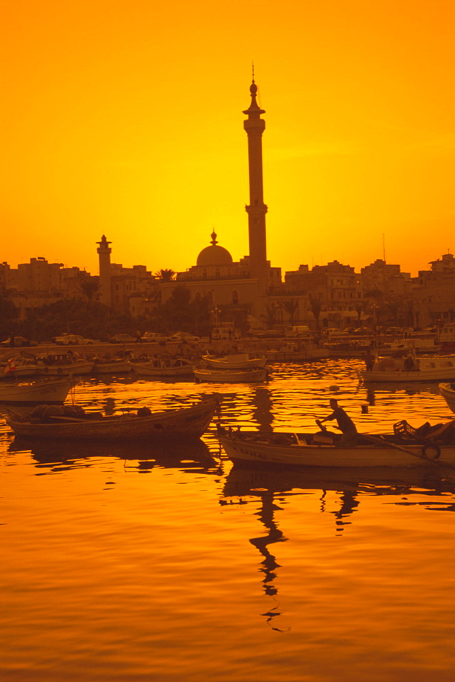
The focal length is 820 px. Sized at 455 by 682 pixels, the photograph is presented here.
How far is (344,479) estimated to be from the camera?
62.1 ft

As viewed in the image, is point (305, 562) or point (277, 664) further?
point (305, 562)

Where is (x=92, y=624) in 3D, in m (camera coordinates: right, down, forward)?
(-1.71, 3.59, 10.32)

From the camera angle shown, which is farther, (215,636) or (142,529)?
(142,529)

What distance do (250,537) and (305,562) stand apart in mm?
1852

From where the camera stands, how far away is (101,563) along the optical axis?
42.2 feet

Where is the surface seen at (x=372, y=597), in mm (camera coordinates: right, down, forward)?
(1941, 3431, 10891)

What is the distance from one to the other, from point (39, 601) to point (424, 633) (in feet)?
17.0

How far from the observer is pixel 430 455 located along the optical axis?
1867cm

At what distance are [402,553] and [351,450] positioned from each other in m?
6.09

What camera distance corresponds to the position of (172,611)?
34.9ft

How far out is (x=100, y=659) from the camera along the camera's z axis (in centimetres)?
927

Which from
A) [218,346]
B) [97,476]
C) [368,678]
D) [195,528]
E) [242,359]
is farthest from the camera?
[218,346]

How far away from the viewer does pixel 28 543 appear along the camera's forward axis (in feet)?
46.6

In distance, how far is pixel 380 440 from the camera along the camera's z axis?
19094 millimetres

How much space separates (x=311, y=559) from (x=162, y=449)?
13041 millimetres

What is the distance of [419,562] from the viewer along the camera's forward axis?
12.3 metres

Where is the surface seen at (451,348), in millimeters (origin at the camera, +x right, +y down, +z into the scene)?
(20441, 715, 74250)

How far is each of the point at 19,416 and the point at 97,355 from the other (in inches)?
1788

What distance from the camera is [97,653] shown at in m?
9.45

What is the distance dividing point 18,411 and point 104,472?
50.1 feet

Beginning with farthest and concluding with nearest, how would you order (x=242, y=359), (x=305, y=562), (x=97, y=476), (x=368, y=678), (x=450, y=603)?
(x=242, y=359), (x=97, y=476), (x=305, y=562), (x=450, y=603), (x=368, y=678)
